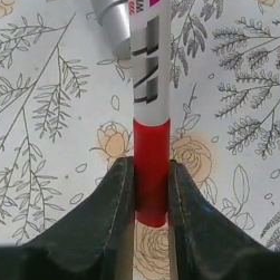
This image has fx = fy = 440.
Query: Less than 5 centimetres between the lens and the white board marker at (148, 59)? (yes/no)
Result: No
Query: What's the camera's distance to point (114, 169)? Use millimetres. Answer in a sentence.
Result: From the viewpoint of this photo, point (114, 169) is 132 millimetres away.
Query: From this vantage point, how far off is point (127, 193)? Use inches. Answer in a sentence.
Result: Point (127, 193) is at a depth of 4.4 inches.
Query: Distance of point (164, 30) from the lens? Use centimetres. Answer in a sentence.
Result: The distance between the lens and point (164, 30) is 10.5 centimetres.
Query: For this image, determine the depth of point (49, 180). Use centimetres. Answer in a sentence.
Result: The camera is separated from point (49, 180) by 21.7 centimetres.
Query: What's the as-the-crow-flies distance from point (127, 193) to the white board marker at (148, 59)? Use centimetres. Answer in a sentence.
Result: In the real scene, point (127, 193) and the white board marker at (148, 59) are separated by 3.4 centimetres, point to point.
